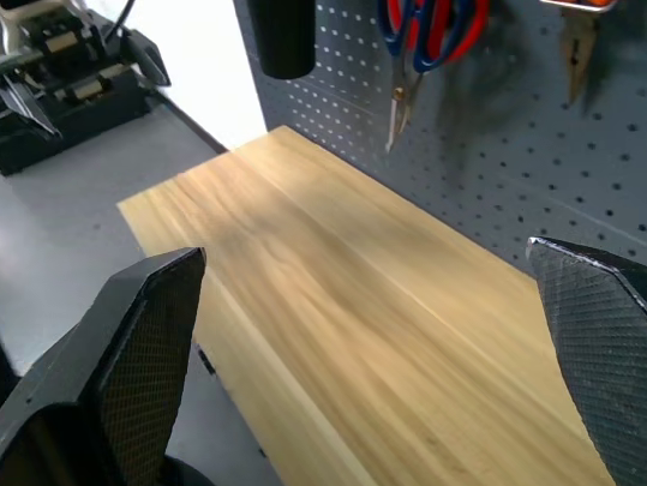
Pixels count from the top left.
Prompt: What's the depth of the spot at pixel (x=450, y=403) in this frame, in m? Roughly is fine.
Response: 0.36 m

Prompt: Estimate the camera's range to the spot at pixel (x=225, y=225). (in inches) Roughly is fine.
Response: 23 in

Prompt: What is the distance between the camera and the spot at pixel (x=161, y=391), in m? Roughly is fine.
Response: 0.08 m

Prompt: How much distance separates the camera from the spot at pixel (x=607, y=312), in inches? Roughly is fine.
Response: 3 in

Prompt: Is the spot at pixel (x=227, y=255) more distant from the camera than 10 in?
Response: yes

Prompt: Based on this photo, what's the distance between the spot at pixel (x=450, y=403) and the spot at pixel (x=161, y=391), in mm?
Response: 328 mm

